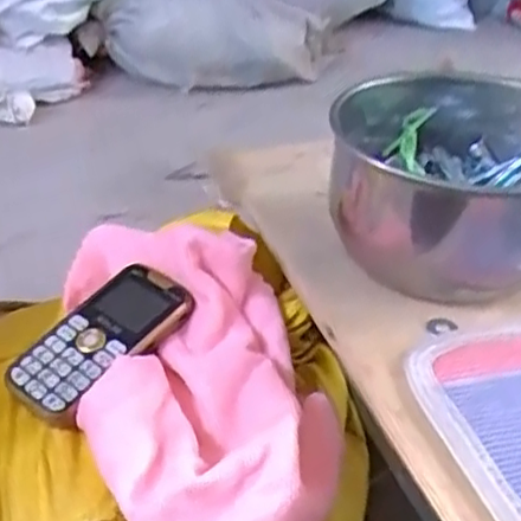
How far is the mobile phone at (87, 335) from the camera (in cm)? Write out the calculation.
Opposite edges: (26, 406), (168, 276)
Real span parallel to the image plane ≈ 12.6 cm
Span in the image = sqrt((168 - 26)^2 + (406 - 276)^2) = 193 px
Focal length ≈ 780 px
Depth = focal length * real span / span in the image = 780 * 12.6 / 193 = 50.9 cm
